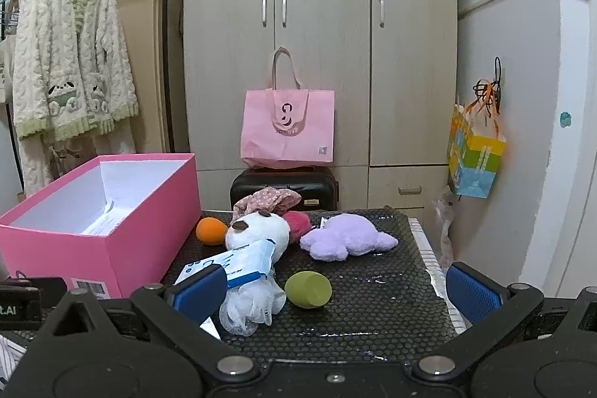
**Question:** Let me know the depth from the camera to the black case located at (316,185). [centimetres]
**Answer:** 111.5cm

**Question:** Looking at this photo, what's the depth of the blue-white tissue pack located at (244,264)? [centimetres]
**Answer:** 34.1cm

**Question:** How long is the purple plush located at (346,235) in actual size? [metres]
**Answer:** 0.101m

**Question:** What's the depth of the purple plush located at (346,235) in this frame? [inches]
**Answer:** 17.4in

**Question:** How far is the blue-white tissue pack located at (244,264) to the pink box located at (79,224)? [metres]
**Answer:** 0.348m

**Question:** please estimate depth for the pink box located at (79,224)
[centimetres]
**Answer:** 45.0cm

